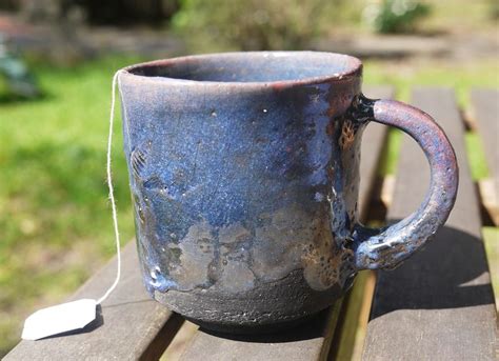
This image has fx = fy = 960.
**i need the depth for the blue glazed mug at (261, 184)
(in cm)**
33.0 centimetres.

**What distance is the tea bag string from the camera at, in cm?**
37.3 centimetres.

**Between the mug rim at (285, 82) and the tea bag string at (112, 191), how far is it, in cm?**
9.0 centimetres.

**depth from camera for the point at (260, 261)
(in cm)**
33.8 centimetres.

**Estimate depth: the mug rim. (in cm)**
32.4 centimetres.

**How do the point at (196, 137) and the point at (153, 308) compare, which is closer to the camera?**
The point at (196, 137).

